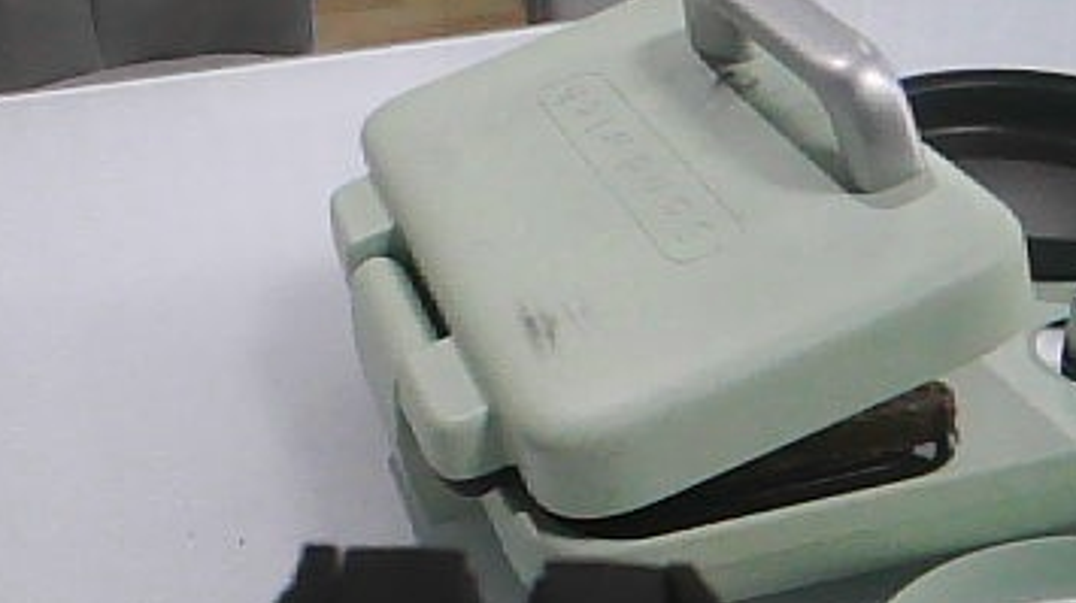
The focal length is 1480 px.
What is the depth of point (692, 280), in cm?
45.1
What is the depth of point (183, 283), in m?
0.70
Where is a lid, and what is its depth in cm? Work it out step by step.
Position in the image: (683, 256)
Edge pixels: (383, 363), (913, 129)
Apparent span = sqrt((913 - 383)^2 + (363 - 129)^2) = 579 px
Physical span: about 18.3 cm
Depth = focal length * physical span / apparent span = 1480 * 18.3 / 579 = 46.8 cm
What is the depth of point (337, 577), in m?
0.11
